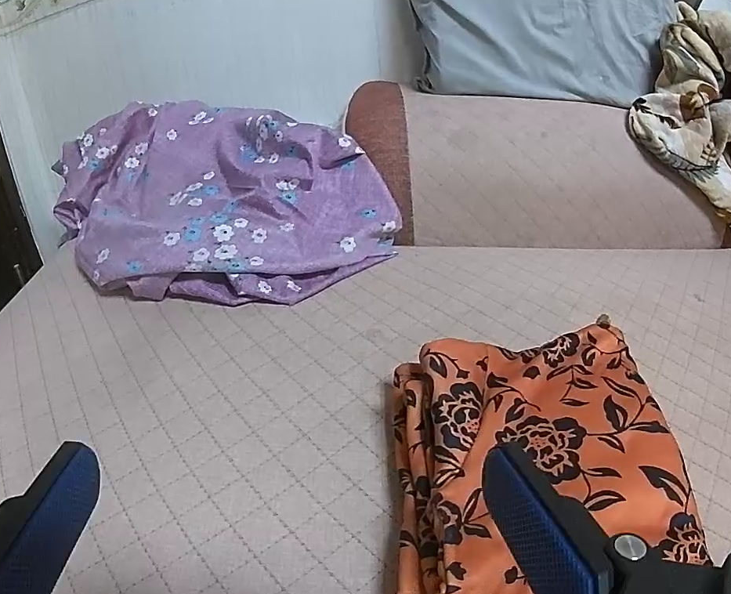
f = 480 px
sensor-to-pixel (604, 254) distance (millimeters): 696
range pixel (684, 278) to pixel (604, 254) (millimeters): 141
pixel (384, 309) camera distance (millimeters): 573
pixel (483, 429) or pixel (41, 172) in front: pixel (483, 429)
pixel (381, 373) depth estimate (millimeters): 466
pixel (684, 278) observed depth (millimeters): 622
pixel (41, 172) to pixel (343, 295) straight line (millimeters): 929
camera range to pixel (343, 295) (millimeters): 595
